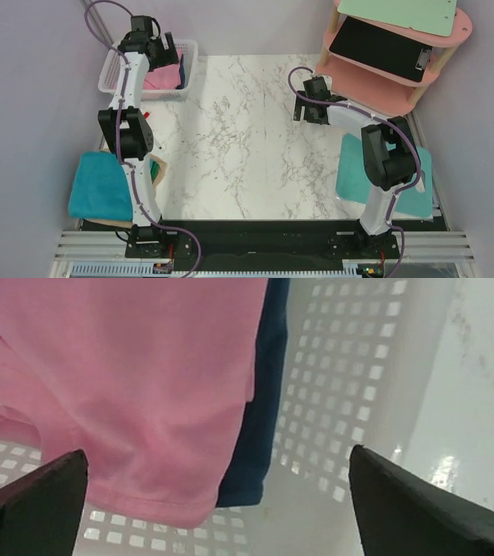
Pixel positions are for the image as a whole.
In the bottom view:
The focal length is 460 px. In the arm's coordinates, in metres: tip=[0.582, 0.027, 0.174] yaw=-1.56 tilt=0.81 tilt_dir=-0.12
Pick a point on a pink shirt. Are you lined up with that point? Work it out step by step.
Pink shirt: pixel (76, 293)
Where the gripper would land if lowered vertically: (196, 424)
Error right in the picture: about -0.058 m
Error up in the picture: about 0.067 m
Picture right, in the arm's axes = (cos(yaw), sin(yaw)) = (cos(-1.56), sin(-1.56)) = (0.011, -1.000)
Picture up, in the arm's axes = (-sin(yaw), cos(yaw)) = (1.000, 0.011)
Move = error right * picture right + error up * picture up = -0.058 * (0.011, -1.000) + 0.067 * (1.000, 0.011) = (0.066, 0.059) m
Target = tip + move = (0.582, 0.027) + (0.066, 0.059) = (0.648, 0.086) m
Length of the move = sqrt(0.066^2 + 0.059^2) = 0.089 m
Lined up (within 0.02 m)? 0.089 >= 0.02, so no
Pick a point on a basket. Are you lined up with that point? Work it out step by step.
Basket: pixel (368, 331)
Where the gripper would land if lowered vertically: (196, 424)
Error right in the picture: about 0.085 m
Error up in the picture: about 0.046 m
Picture right, in the arm's axes = (cos(yaw), sin(yaw)) = (cos(-1.56), sin(-1.56)) = (0.011, -1.000)
Picture up, in the arm's axes = (-sin(yaw), cos(yaw)) = (1.000, 0.011)
Move = error right * picture right + error up * picture up = 0.085 * (0.011, -1.000) + 0.046 * (1.000, 0.011) = (0.047, -0.084) m
Target = tip + move = (0.582, 0.027) + (0.047, -0.084) = (0.629, -0.057) m
Length of the move = sqrt(0.047^2 + (-0.084)^2) = 0.096 m
Lined up (within 0.02 m)? 0.096 >= 0.02, so no
